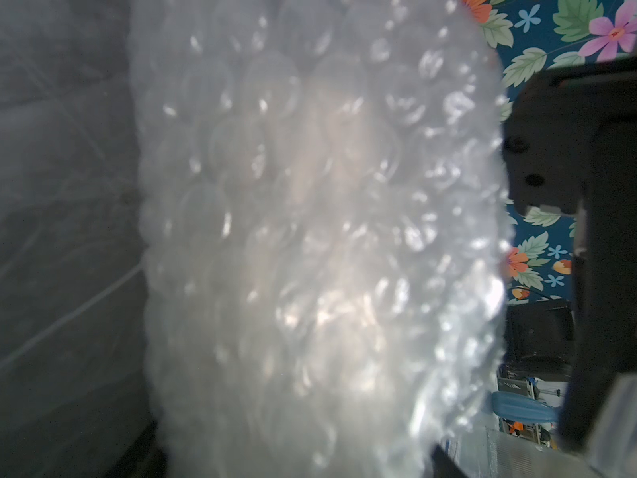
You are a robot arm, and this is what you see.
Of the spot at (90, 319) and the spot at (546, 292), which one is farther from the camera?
the spot at (546, 292)
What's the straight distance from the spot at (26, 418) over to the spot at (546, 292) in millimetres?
832 mm
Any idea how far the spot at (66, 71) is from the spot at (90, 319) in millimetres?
61 mm
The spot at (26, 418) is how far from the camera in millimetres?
54 mm
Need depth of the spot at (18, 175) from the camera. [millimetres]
55 mm
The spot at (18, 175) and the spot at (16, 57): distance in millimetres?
27 mm
